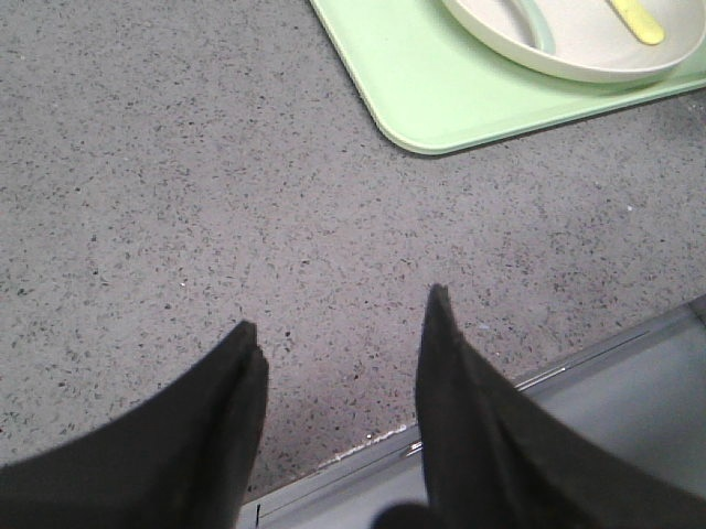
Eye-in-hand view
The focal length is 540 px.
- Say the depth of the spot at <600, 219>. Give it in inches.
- Close to 13.3 inches.
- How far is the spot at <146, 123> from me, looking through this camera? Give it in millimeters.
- It's 321 millimeters away.
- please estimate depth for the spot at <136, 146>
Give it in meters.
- Its depth is about 0.312 meters.
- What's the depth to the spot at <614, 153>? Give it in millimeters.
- 368 millimeters from the camera.
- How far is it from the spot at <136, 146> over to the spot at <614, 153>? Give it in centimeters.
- Close to 30.6 centimeters.
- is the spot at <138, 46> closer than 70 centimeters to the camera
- Yes.
